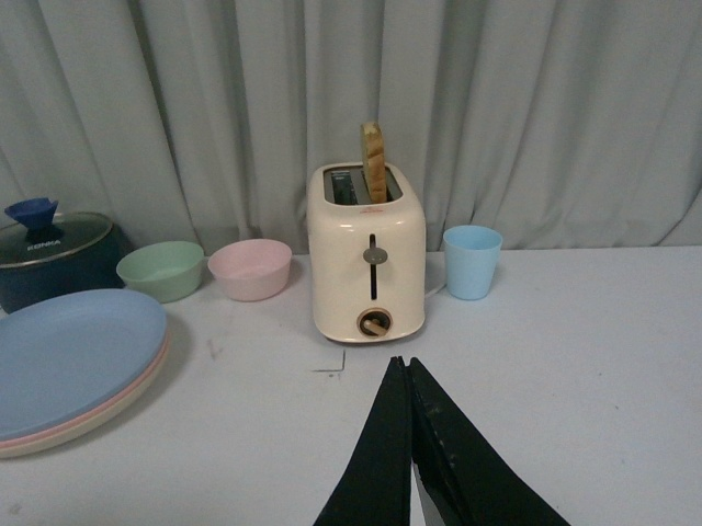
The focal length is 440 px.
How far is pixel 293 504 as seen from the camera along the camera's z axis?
13.64 inches

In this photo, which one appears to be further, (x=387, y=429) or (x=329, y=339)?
(x=329, y=339)

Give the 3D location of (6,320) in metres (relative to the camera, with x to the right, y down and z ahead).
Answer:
(-0.416, 0.063, 0.520)

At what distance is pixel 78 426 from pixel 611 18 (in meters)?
0.71

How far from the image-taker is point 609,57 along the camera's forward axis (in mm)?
532

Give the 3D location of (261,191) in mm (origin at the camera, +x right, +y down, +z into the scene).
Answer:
(-131, -112, 634)

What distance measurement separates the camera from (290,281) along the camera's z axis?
0.65 m

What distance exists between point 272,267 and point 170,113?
0.26 m

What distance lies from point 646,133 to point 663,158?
53 mm

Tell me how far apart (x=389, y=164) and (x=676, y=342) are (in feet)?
1.35

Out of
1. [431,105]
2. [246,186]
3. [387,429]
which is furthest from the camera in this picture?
[246,186]

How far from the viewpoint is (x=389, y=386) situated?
0.284 feet

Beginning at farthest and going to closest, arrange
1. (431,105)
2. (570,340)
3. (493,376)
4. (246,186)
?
1. (246,186)
2. (431,105)
3. (570,340)
4. (493,376)

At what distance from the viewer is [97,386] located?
0.46 meters

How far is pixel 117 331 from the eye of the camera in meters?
0.54

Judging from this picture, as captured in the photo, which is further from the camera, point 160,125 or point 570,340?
point 160,125

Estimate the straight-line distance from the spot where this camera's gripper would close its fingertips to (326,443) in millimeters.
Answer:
328

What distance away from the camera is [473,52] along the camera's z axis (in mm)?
540

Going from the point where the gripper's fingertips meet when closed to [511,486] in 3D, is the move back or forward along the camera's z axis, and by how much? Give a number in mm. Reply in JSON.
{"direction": "back", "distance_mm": 38}

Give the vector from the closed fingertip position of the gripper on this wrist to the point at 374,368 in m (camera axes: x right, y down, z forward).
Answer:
(0.017, 0.088, 0.381)

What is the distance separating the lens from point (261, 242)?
2.204ft

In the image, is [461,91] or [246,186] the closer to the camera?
[461,91]

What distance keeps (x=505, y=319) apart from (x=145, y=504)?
435 mm

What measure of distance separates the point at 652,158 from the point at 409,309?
426 millimetres

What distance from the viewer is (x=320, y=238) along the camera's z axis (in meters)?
0.46

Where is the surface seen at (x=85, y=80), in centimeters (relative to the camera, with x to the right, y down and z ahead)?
(-33.6, -23.7, 54.5)

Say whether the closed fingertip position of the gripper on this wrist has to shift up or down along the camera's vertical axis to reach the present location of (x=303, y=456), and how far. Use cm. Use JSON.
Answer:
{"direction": "down", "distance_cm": 14.4}
